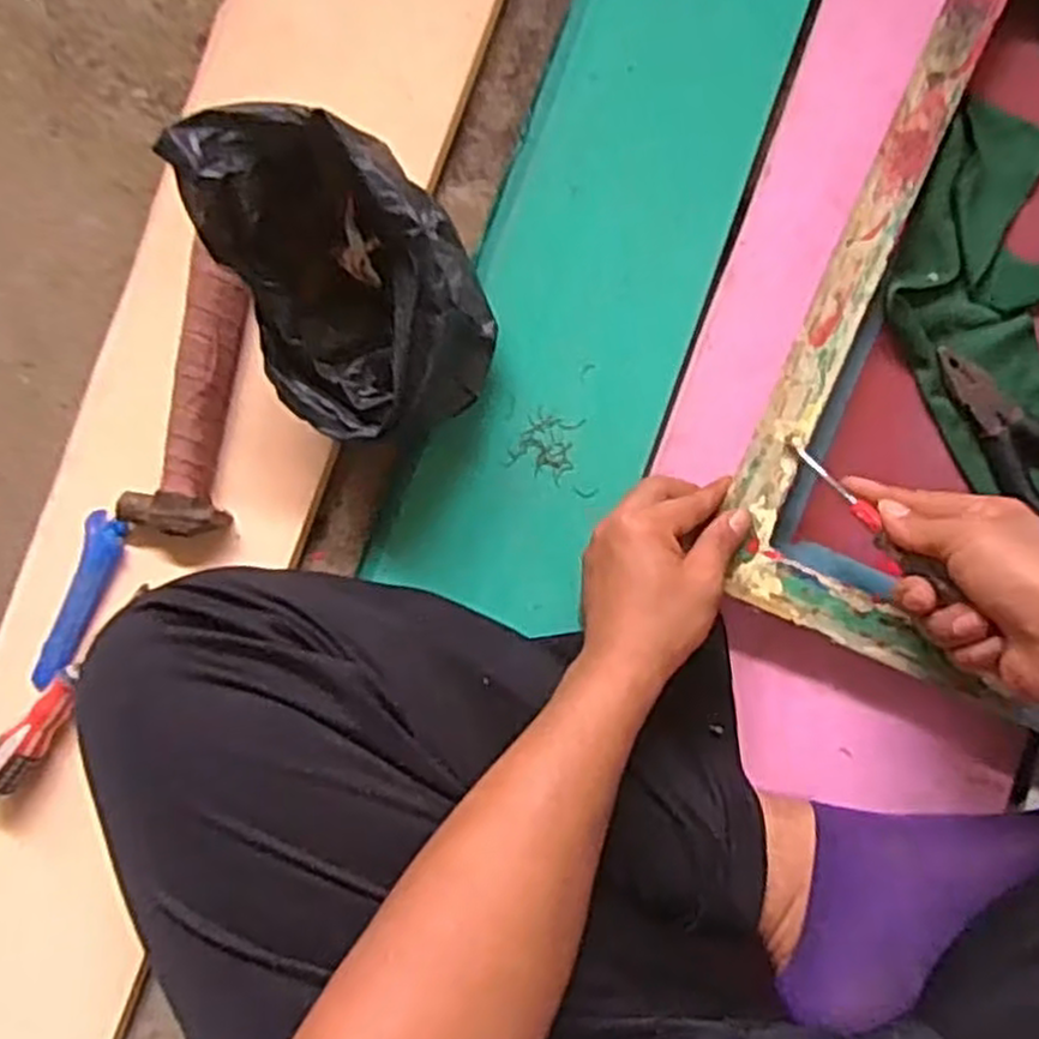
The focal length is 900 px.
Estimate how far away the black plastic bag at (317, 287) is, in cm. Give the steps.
Edge pixels: (247, 104), (417, 442)
Physical size across the view ≈ 23.4 cm
Size in pixels = sqrt((417 - 247)^2 + (442 - 104)^2) = 378 px
Depth = focal length * physical size / size in pixels = 900 * 23.4 / 378 = 55.7 cm
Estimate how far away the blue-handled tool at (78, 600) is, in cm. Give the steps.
Edge pixels: (107, 511), (41, 692)
Physical size across the view ≈ 14.1 cm
Size in pixels = sqrt((107 - 41)^2 + (692 - 511)^2) = 193 px
Depth = focal length * physical size / size in pixels = 900 * 14.1 / 193 = 65.8 cm
